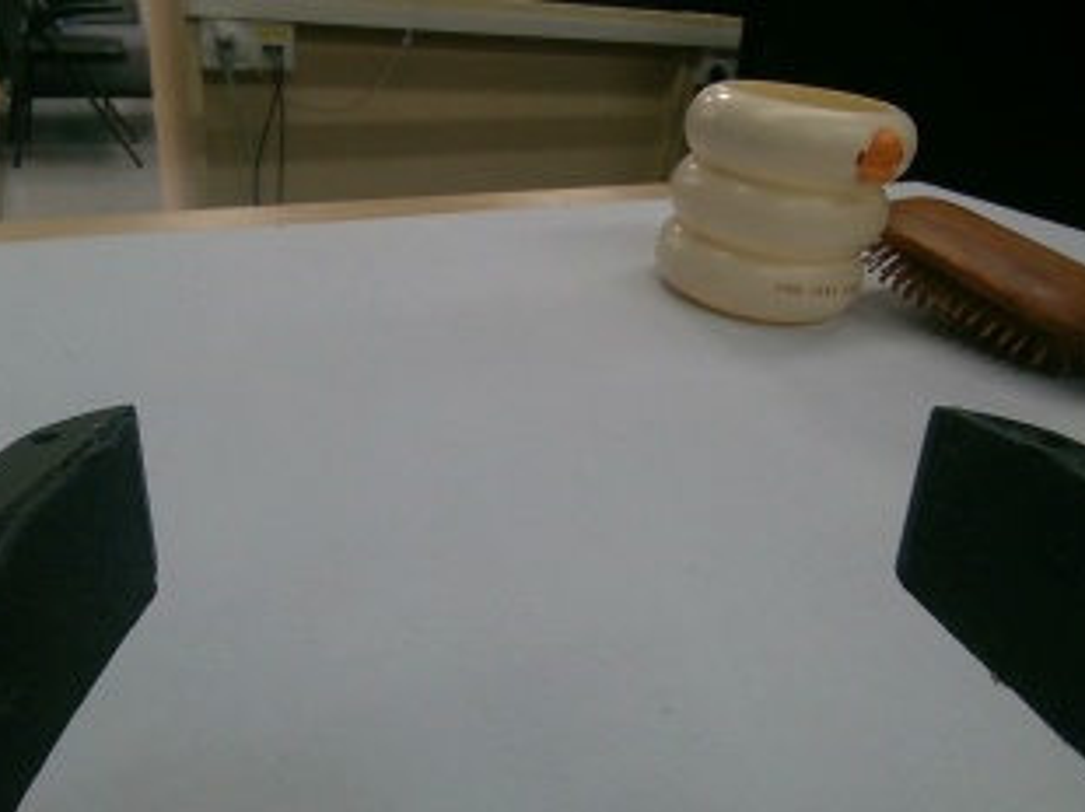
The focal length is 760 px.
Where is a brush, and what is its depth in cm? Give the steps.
Pixel: (1009, 278)
Edge pixels: (1002, 356), (1052, 252)
Size in the image = sqrt((1052 - 1002)**2 + (356 - 252)**2) = 115 px
Real size ~ 5.2 cm
Distance from the camera = focal length * real size / size in the image = 760 * 5.2 / 115 = 34.4 cm
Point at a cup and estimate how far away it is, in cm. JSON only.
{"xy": [775, 197], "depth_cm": 33.1}
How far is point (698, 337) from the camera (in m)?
0.344
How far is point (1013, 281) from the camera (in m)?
0.341
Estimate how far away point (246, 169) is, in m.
1.567
